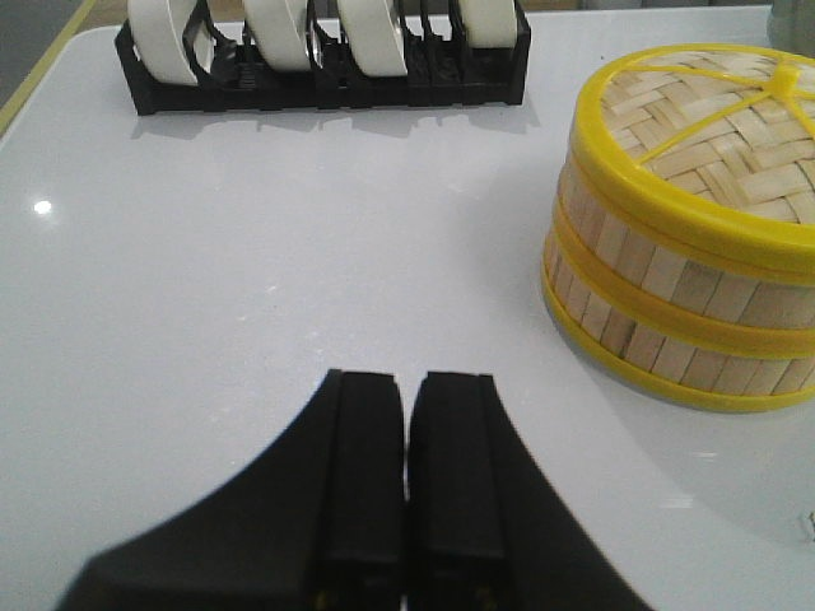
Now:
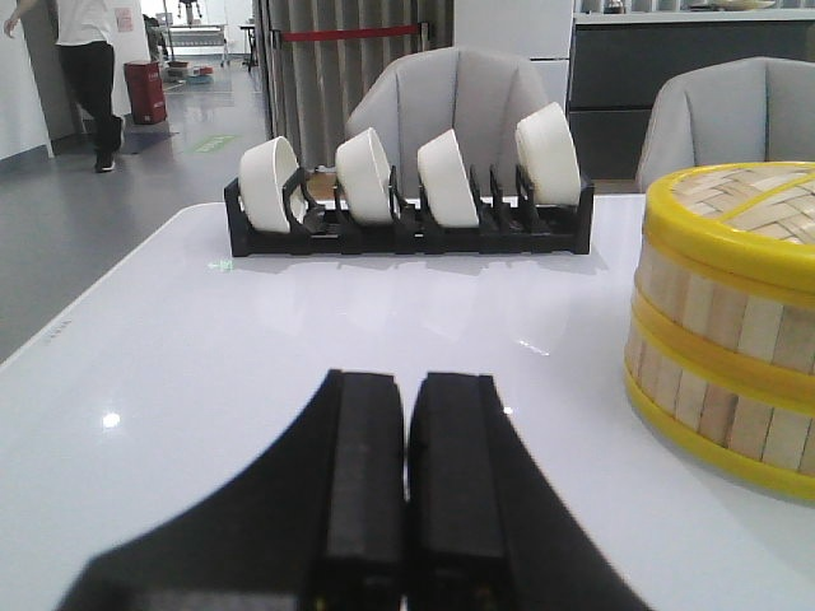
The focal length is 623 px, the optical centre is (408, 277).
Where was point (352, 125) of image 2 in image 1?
out of view
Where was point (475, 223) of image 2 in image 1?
[403, 72]
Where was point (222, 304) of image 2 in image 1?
[135, 186]
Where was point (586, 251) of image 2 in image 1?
[519, 101]
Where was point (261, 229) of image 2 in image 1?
[165, 82]
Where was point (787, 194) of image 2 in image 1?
[712, 129]
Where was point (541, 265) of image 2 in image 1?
[473, 121]
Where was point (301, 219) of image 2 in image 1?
[208, 67]
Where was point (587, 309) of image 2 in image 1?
[514, 182]
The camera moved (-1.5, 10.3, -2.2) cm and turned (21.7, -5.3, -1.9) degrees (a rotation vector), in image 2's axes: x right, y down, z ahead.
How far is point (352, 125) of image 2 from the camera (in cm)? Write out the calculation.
Match in image 1: out of view, so can't triangulate
Depth ≈ 147.6 cm
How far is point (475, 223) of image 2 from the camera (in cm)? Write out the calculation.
Match in image 1: (403, 72)
Lens distortion: small
With the camera's turn undone = (403, 72) rotated by (-21.7, 5.3, 1.9) degrees = (463, 316)
Parallax in y = 316 − 223 = 93 px
Pixels from centre = 316 − 277 = 39 px
Depth = (focal length × move down − pixels from centre × move ahead) / parallax = (623 × 10.3 − 39 × (-2.2)) / 93 = (6416.9 − (-85.8)) / 93 = 6502.7 / 93 = 69.9 cm
